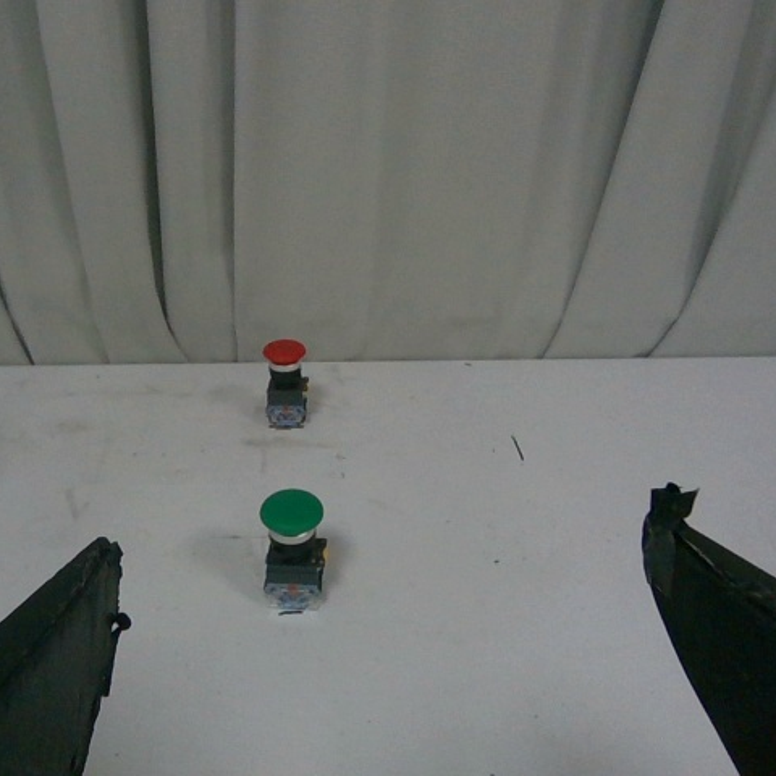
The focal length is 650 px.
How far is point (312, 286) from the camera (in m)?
0.637
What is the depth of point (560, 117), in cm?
54.4
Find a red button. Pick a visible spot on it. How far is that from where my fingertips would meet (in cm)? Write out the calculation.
Where the fingertips would meet: at (355, 540), depth ≈ 10.0 cm
Red button: at (283, 351), depth ≈ 56.5 cm
Forward = object depth − fingertip depth = 56.5 − 10.0 = 46.5 cm
Right of the fingertips ≈ -2.6 cm
Down from the fingertips ≈ -6.1 cm
Total distance = √(forward² + right² + down²) = √(46.5² + (-2.6)² + (-6.1)²) = 47.0 cm
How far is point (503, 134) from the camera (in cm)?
54.8
